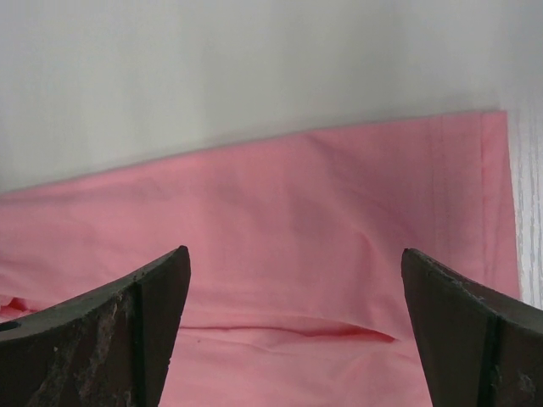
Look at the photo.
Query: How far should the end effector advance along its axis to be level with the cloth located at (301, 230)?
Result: Approx. 0.051m
